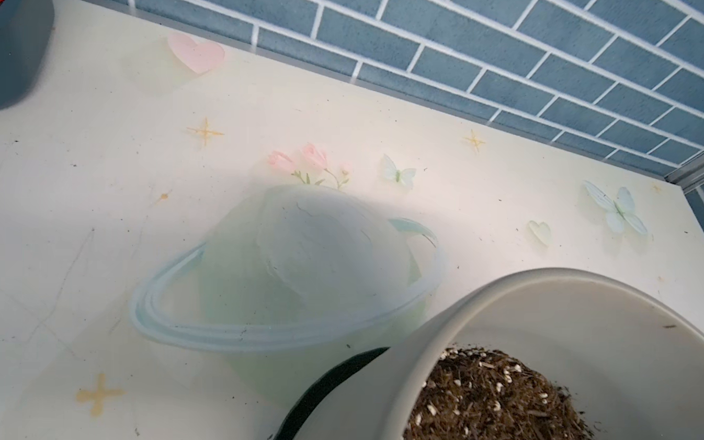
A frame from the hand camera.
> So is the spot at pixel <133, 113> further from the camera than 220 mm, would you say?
Yes
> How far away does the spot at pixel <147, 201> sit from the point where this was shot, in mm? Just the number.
274
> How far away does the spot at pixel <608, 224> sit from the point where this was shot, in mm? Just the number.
503
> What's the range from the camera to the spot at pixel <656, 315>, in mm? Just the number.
154
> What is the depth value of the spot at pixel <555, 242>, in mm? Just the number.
438
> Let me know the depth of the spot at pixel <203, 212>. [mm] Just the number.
285
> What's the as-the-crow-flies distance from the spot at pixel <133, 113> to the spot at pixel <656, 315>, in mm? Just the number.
377
